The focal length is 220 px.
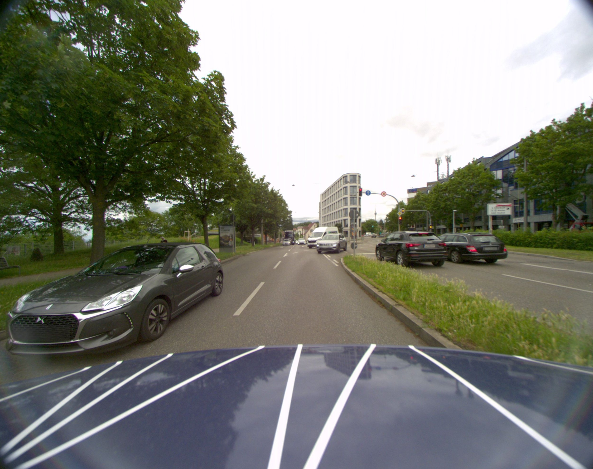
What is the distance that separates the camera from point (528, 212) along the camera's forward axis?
3160cm

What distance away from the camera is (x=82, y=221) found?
1572cm

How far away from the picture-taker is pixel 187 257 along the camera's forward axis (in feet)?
17.4

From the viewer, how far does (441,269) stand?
9099 millimetres

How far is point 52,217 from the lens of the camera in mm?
13729

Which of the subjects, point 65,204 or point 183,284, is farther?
point 65,204

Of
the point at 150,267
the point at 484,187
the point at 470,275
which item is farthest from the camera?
the point at 484,187

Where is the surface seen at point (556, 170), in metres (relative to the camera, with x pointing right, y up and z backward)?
(25.54, 6.22, -20.75)

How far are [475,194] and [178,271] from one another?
46.4m

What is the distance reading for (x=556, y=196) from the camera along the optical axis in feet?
75.3

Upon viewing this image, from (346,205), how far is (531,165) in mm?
43964

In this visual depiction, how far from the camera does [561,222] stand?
87.7 ft

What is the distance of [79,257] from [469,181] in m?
49.7

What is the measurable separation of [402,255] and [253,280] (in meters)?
6.39

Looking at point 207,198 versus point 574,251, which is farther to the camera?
point 574,251

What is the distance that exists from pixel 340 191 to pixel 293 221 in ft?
90.1

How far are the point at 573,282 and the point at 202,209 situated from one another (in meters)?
16.8

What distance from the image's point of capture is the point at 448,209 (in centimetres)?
4511

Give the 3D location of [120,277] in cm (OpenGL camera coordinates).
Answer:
(-335, -81, -419)

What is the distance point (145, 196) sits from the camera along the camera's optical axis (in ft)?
25.6

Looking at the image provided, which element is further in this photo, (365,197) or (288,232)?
(288,232)

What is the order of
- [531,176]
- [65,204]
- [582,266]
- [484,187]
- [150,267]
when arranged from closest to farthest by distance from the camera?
1. [150,267]
2. [582,266]
3. [65,204]
4. [531,176]
5. [484,187]

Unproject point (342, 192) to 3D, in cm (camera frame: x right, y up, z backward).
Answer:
(1556, 1386, -7246)
